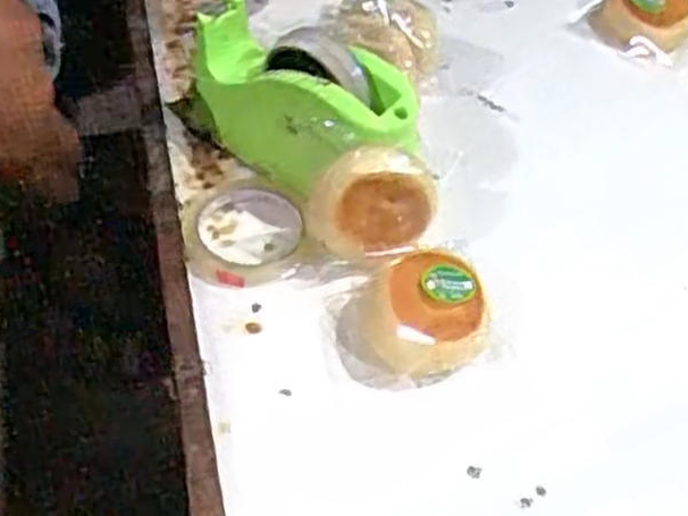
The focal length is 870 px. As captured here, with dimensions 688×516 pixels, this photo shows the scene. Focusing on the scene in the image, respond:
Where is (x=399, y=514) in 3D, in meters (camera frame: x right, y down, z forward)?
(0.033, 0.155, 0.524)

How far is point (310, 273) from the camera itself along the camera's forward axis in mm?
633

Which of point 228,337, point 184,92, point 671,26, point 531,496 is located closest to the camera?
point 531,496

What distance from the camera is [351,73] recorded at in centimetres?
64.8

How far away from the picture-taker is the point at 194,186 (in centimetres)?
68.9

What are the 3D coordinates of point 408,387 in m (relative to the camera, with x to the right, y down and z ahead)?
(0.043, 0.086, 0.576)

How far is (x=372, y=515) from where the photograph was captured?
52.3cm

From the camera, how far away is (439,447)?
55.2cm

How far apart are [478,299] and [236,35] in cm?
28.1

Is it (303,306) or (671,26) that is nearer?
(303,306)

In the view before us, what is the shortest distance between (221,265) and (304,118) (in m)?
0.122

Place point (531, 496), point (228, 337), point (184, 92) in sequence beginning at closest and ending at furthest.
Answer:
1. point (531, 496)
2. point (228, 337)
3. point (184, 92)

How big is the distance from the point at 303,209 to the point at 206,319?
102mm

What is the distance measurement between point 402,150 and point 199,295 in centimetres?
17.5

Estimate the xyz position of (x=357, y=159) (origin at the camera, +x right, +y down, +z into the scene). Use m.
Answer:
(0.009, -0.066, 0.588)

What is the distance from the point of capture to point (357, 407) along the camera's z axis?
0.568 metres

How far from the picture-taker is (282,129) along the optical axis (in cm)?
64.3

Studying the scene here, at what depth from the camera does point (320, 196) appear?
1.993 feet

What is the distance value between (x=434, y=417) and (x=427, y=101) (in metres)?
0.301

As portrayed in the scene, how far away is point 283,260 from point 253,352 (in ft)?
0.258

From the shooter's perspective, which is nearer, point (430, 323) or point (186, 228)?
point (430, 323)

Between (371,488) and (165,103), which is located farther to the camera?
(165,103)

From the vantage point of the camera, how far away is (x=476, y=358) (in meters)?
0.579
